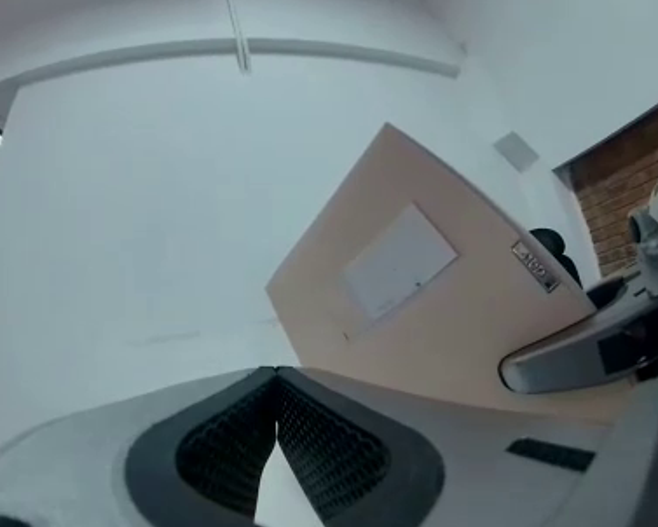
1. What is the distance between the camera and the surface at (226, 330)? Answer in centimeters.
roughly 67.2 centimeters
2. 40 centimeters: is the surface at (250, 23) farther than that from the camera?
yes
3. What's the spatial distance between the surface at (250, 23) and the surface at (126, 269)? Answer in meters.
roughly 1.170 meters
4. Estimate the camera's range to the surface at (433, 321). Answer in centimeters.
roughly 21.0 centimeters
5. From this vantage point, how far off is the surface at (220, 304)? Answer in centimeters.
roughly 67.9 centimeters
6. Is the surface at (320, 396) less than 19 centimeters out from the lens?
yes
